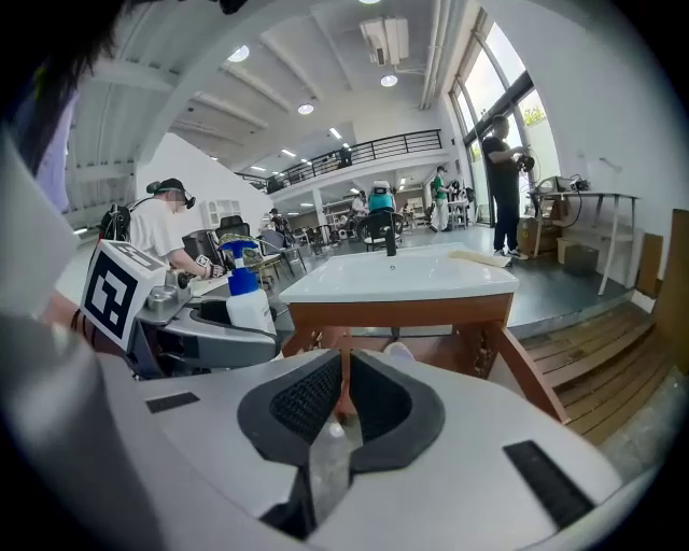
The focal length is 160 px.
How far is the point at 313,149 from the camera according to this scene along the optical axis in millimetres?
5976

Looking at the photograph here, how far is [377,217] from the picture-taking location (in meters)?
1.52

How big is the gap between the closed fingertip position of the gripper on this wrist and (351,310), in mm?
289

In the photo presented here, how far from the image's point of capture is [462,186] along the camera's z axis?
3742mm

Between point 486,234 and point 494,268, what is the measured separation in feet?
11.93

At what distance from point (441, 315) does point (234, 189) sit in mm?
5165

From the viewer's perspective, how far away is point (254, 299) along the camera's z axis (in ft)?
0.47

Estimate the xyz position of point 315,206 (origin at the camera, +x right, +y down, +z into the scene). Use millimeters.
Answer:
(-1260, -2559, 6280)

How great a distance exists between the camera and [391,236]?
0.62 meters

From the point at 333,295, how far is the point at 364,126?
6.99 m

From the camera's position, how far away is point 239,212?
3778mm

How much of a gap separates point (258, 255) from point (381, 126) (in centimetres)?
645.3

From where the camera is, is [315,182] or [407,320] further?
[315,182]

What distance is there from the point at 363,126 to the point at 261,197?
4.50 metres

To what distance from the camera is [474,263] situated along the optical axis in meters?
0.40

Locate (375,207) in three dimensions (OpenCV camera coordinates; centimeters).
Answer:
(54.8, -121.4, 304.0)

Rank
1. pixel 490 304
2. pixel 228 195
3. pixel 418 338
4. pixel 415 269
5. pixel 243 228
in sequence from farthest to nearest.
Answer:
pixel 228 195 → pixel 243 228 → pixel 418 338 → pixel 415 269 → pixel 490 304

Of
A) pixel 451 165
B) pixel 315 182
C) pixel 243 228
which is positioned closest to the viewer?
pixel 243 228

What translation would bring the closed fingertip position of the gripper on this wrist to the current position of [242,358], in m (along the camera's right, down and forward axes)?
(-0.077, 0.019, 0.001)

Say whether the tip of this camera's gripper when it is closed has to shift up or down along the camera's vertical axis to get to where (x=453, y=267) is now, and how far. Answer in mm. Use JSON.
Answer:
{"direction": "up", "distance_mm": 58}

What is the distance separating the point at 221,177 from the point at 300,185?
334.5 centimetres

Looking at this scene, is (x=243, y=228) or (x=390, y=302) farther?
(x=243, y=228)

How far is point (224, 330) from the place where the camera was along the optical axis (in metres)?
0.11

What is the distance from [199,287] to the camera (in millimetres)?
786

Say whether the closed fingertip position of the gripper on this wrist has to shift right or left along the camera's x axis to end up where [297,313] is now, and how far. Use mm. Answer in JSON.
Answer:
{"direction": "left", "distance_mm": 135}

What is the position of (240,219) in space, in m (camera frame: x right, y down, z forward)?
(-1.645, -0.776, 2.195)

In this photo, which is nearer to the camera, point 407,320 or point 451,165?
point 407,320
